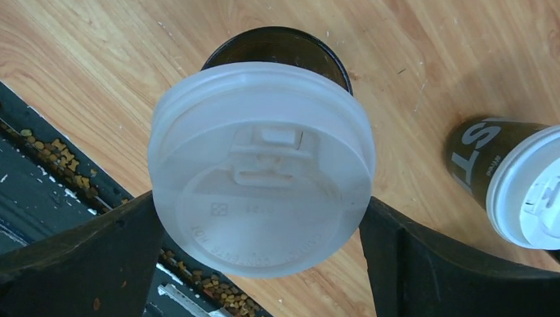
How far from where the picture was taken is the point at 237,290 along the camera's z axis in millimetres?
367

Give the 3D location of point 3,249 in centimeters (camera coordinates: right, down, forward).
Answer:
(-24.1, 7.9, 30.0)

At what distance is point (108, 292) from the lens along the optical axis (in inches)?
3.88

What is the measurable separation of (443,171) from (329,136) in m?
0.267

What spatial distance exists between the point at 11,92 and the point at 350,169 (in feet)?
0.961

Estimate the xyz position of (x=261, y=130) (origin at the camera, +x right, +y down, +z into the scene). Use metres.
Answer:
(-0.005, -0.008, 0.098)

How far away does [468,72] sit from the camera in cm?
29.6

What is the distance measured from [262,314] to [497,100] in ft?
1.037

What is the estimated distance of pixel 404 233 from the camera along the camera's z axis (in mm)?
97

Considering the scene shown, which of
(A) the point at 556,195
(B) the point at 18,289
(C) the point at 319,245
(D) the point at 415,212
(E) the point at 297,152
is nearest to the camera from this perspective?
(B) the point at 18,289

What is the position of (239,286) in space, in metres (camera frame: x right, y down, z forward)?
(-0.040, 0.127, 0.347)

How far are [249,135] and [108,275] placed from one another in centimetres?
5.6

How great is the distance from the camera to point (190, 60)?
10.46 inches

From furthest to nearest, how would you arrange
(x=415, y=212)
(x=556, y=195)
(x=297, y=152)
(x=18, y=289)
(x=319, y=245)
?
(x=415, y=212)
(x=556, y=195)
(x=319, y=245)
(x=297, y=152)
(x=18, y=289)

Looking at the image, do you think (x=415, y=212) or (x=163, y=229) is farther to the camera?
(x=415, y=212)

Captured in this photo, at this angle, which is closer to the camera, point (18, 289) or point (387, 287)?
point (18, 289)

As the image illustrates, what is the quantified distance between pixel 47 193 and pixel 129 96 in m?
0.112

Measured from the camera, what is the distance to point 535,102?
0.314 m

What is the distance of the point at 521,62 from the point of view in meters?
0.299

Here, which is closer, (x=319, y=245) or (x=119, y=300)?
(x=119, y=300)

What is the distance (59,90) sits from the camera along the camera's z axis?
0.261m

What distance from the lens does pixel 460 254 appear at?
0.268 ft

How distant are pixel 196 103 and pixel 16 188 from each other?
0.267 metres
